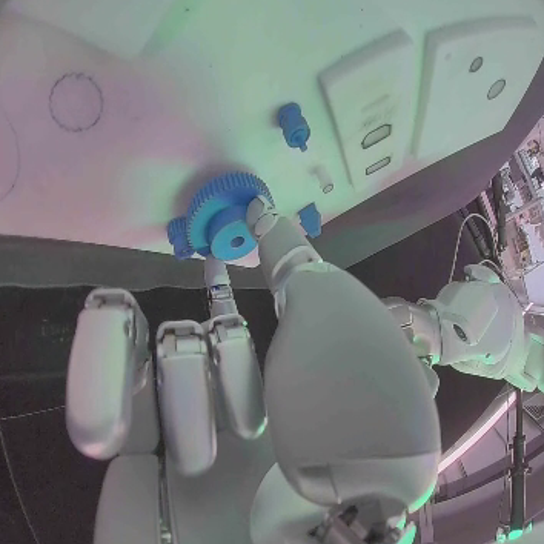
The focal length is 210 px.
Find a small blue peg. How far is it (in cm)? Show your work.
Pixel: (292, 122)
Endpoints: (285, 105), (304, 151)
Size in pixels = sqrt((304 - 285)**2 + (151 - 105)**2) = 50 px
Physical size ~ 2.3 cm
Distance = focal length * physical size / size in pixels = 210 * 2.3 / 50 = 9.7 cm
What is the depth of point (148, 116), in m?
0.07
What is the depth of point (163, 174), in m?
0.10
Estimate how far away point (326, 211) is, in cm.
22.1
